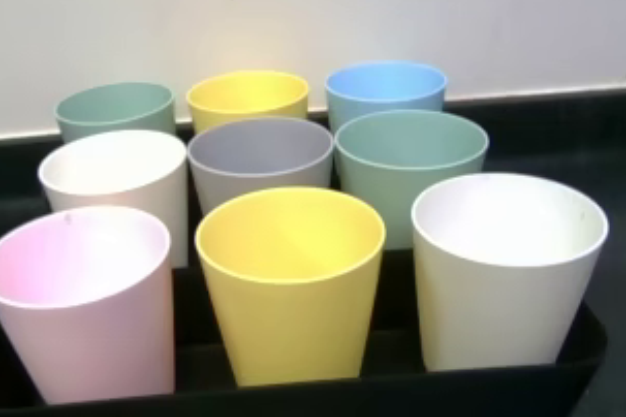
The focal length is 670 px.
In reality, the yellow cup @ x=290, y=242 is 6.6 centimeters wide.
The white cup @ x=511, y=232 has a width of 6.8 centimeters.
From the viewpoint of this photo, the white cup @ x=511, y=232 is 29.9 centimeters away.
